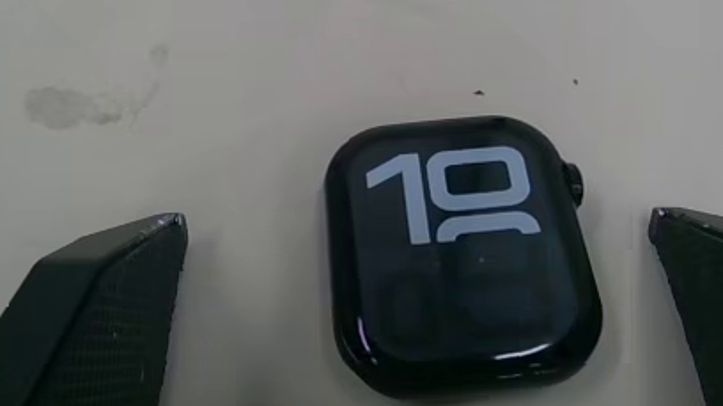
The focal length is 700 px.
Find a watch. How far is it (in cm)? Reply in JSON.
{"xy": [465, 254], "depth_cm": 9.3}
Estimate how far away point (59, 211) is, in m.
0.109
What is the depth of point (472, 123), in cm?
10.5
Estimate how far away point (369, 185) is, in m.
0.100
